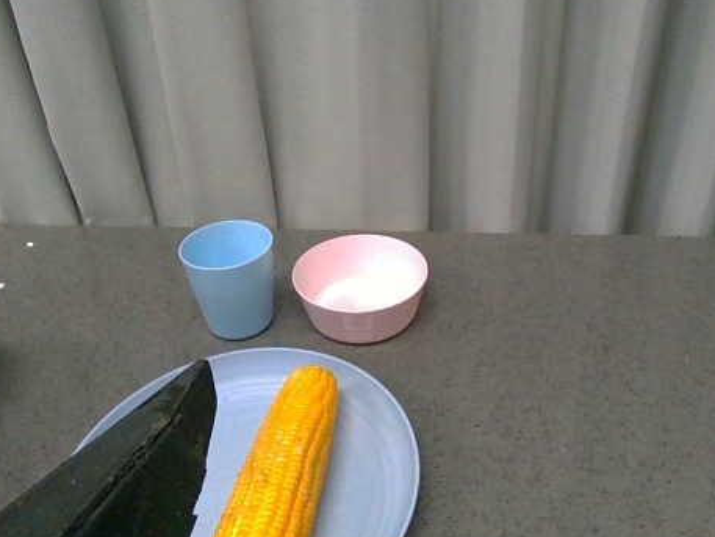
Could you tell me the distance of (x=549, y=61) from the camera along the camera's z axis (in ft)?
2.010

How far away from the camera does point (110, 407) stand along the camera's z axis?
50.2 cm

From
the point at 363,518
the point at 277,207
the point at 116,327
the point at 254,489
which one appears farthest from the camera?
the point at 277,207

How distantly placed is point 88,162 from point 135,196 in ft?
0.202

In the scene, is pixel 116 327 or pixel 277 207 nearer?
pixel 116 327

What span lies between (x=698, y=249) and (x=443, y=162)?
289mm

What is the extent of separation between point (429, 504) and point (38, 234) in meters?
0.559

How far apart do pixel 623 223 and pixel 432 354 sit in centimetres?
32.1

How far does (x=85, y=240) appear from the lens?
716 millimetres

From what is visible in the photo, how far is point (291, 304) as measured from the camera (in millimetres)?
595

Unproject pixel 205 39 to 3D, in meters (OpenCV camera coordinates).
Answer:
(-0.145, -0.219, 0.598)

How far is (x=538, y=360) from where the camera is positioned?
507mm

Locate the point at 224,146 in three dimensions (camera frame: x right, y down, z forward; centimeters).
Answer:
(-13.9, -12.9, 66.3)

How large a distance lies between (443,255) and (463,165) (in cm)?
10.4

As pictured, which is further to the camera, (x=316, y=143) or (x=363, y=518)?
(x=316, y=143)

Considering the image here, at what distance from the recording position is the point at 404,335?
54.6 cm

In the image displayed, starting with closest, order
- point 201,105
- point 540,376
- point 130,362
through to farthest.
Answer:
point 540,376, point 130,362, point 201,105

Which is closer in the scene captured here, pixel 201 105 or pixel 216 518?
pixel 216 518

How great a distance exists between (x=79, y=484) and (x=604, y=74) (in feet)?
2.069

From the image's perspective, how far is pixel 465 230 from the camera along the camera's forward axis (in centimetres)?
70.8

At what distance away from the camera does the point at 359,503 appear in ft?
1.323

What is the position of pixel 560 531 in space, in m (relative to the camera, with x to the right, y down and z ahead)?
(0.125, 0.162, 0.382)

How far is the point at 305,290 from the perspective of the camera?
0.570 metres
